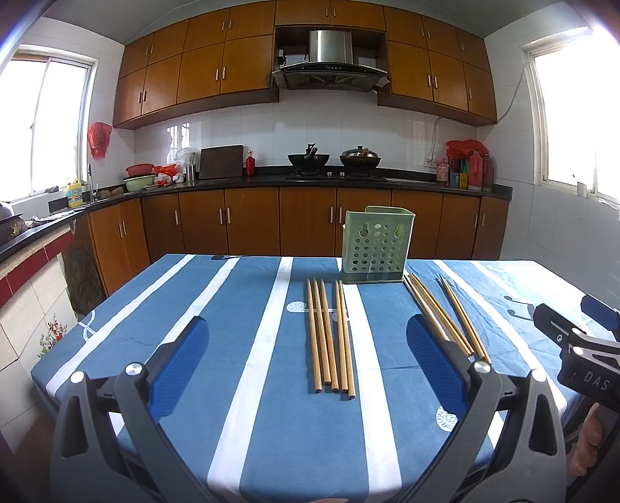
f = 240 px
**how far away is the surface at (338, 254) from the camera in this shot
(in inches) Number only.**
65.3

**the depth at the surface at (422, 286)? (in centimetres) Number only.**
43.4

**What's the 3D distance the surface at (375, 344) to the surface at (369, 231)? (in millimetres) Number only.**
205

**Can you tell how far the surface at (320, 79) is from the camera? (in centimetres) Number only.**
150.6

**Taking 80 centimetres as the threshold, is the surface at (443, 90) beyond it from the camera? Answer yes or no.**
yes

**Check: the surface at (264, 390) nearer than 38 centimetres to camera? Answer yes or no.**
yes

